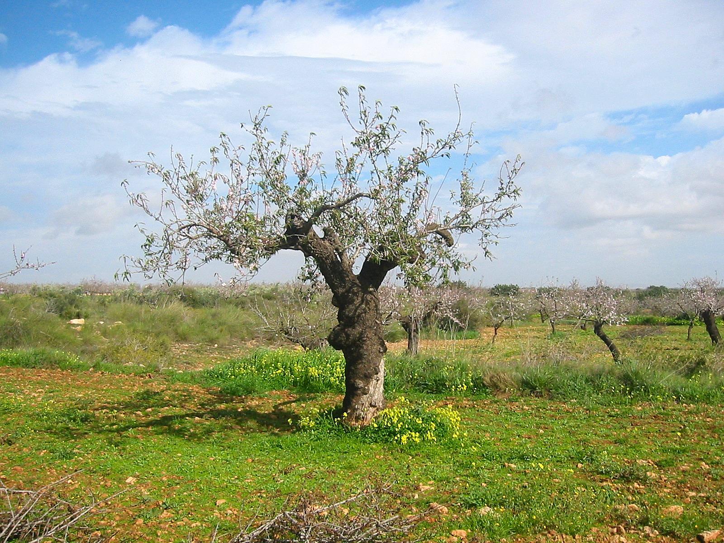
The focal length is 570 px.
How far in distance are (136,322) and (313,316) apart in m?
9.24

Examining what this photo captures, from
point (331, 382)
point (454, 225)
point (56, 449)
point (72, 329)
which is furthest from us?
point (72, 329)

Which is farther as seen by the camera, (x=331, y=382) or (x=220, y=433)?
(x=331, y=382)

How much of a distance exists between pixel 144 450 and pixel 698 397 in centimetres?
844

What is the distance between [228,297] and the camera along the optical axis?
8.27m

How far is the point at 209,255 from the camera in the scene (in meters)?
7.15

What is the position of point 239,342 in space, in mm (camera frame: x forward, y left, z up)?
(24156, 5225, -3031)

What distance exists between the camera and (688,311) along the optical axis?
25.7 m

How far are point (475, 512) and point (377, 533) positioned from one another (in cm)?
141

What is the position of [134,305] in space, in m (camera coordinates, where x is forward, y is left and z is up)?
(24.61, 9.85, -1.48)

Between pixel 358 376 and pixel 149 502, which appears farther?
pixel 358 376

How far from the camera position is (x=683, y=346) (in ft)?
72.9

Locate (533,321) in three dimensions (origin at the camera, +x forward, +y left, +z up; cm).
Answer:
(4012, -1213, -353)

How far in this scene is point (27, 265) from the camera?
694cm

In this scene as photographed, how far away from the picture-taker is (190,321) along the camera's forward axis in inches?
933

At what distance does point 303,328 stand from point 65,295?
18850 mm

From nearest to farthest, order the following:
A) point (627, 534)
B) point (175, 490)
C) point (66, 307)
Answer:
point (627, 534)
point (175, 490)
point (66, 307)

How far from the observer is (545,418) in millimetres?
8336

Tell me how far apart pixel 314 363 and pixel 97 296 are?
23116 millimetres

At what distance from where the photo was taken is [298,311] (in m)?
15.7

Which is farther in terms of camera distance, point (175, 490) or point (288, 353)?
point (288, 353)

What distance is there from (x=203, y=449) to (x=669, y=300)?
32.4 metres

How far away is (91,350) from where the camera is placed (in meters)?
17.0
